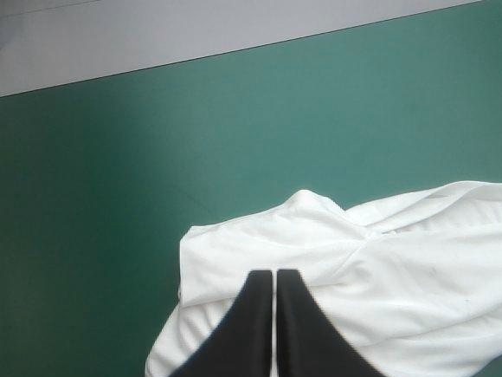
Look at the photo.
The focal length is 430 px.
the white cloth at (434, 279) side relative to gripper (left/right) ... Right
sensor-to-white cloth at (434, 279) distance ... 45.0 cm
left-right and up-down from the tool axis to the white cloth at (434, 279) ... Right 16.9 cm; down 17.8 cm
